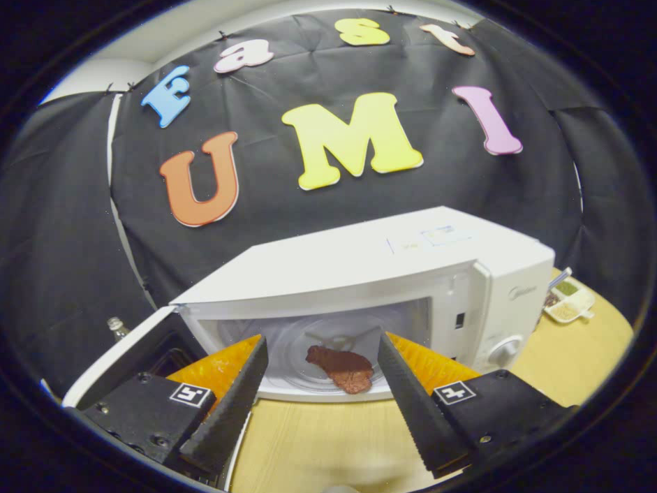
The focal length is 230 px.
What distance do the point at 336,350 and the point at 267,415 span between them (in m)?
0.19

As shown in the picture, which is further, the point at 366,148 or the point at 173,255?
the point at 173,255

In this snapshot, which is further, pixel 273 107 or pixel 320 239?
pixel 273 107

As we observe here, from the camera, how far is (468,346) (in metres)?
0.19

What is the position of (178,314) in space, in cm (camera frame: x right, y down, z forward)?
(-17.0, 8.8, 20.2)

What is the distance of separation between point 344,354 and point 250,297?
23.1 centimetres

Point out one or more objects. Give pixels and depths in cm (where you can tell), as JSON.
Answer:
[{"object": "food", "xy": [343, 369], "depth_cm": 31.4}, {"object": "microwave oven", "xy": [381, 274], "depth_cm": 19.7}, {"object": "wooden worktop", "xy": [318, 435]}]

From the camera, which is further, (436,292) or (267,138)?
(267,138)

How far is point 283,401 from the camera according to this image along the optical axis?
30.2 cm

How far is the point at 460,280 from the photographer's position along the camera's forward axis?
0.592ft

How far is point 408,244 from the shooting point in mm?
274

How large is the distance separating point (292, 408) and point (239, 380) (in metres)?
0.31

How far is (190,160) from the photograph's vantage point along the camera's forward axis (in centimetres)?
58.9

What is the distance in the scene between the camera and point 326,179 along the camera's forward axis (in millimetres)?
616

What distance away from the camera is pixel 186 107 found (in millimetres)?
531

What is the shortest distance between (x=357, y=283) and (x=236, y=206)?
569mm

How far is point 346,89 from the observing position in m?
0.53

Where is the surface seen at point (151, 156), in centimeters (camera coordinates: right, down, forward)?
(-65.5, -39.8, 57.3)
